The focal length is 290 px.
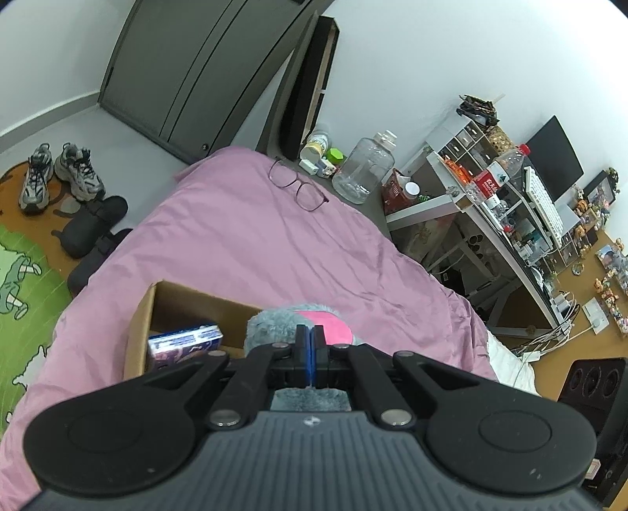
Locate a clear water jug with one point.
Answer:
(363,169)

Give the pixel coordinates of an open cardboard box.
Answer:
(188,302)

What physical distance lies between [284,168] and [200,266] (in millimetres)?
323

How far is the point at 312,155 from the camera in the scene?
80.4 cm

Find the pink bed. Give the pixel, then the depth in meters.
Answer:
(255, 243), 0.438 meters

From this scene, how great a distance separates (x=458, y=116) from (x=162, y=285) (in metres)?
1.036

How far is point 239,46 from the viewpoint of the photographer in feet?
2.819

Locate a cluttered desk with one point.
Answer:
(510, 220)

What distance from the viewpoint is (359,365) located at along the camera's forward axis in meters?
0.089

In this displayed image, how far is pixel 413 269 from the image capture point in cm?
70.1

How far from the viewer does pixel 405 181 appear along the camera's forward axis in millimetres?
964

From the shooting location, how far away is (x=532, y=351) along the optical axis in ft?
3.133

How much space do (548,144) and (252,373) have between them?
1335 mm

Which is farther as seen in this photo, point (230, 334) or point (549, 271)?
point (549, 271)

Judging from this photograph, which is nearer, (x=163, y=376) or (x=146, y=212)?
(x=163, y=376)

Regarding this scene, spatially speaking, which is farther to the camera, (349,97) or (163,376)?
(349,97)

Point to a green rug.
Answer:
[23,275]

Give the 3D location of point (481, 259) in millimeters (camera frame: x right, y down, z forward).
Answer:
(747, -8, 1122)

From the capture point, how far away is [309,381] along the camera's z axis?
3.91 inches

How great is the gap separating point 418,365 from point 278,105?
2.231 ft

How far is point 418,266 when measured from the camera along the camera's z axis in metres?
0.727

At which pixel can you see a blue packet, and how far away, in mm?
[184,342], 228 mm

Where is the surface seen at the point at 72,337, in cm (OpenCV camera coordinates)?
(-22.9, 7.3, 20.3)
